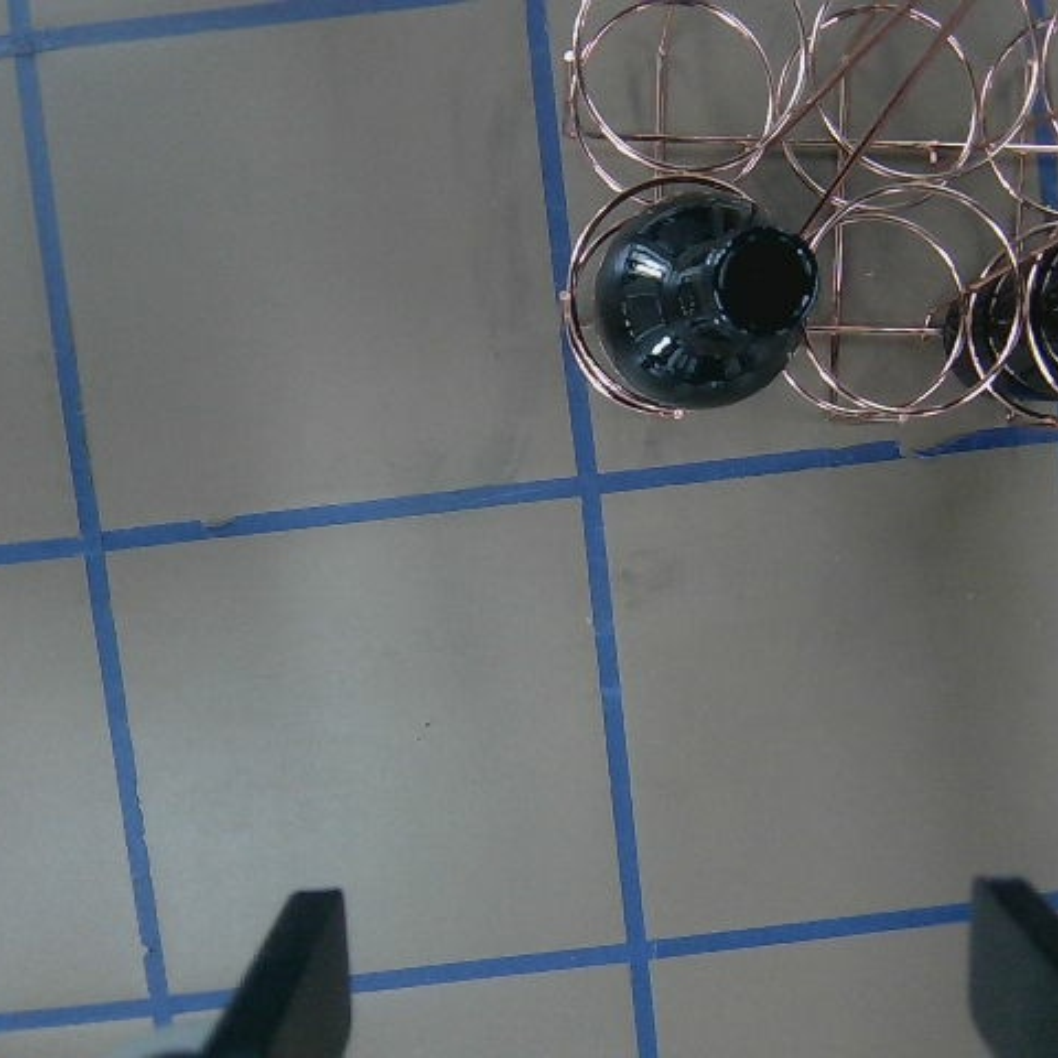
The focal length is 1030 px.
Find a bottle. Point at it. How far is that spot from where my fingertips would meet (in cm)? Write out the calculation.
Where the fingertips would meet: pixel (650, 898), depth: about 16.0 cm
Bottle: pixel (706, 292), depth: about 28.3 cm
Ahead = object depth - fingertip depth = 28.3 - 16.0 = 12.3 cm
Right of the fingertips: about 2.4 cm
Down from the fingertips: about -12.3 cm
Distance = sqrt(ahead^2 + right^2 + down^2) = sqrt(12.3^2 + 2.4^2 + (-12.3)^2) = 17.6 cm
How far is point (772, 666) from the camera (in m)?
0.514
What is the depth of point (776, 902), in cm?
52.5
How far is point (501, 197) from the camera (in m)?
0.492
